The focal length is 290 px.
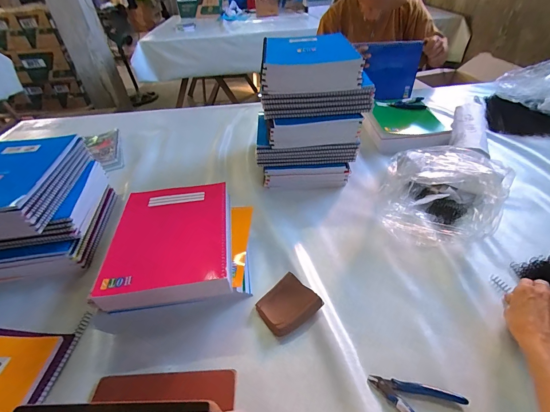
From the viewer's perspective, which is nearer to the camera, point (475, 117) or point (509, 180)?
point (509, 180)

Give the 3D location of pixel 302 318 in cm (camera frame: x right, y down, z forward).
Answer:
(4.5, 18.5, 47.8)

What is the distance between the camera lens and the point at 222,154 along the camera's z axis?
99.7cm

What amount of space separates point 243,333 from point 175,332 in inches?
4.77

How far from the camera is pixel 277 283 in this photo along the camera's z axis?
0.539 metres

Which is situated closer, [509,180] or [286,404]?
[286,404]

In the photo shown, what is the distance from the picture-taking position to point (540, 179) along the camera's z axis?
74.4 cm

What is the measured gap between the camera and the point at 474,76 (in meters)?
1.783

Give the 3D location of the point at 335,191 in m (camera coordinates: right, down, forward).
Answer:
(0.159, -0.037, 0.763)

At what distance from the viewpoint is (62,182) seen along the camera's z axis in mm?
604

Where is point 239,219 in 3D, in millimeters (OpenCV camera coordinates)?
(-73, 27, 600)

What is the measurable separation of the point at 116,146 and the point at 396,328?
0.988m

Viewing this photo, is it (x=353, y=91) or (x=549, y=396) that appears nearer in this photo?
(x=549, y=396)

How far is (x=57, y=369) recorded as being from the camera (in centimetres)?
44.9

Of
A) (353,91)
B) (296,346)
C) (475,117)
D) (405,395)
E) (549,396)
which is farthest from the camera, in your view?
(475,117)

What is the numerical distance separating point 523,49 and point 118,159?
2574 millimetres

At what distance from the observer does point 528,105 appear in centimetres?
99.5

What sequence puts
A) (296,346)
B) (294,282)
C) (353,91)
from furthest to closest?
1. (353,91)
2. (294,282)
3. (296,346)

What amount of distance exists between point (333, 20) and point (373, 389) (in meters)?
1.372

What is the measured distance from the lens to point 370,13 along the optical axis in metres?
1.239

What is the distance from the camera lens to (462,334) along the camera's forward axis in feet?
1.510

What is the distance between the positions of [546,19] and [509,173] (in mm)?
1862

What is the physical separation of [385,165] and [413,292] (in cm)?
40.3
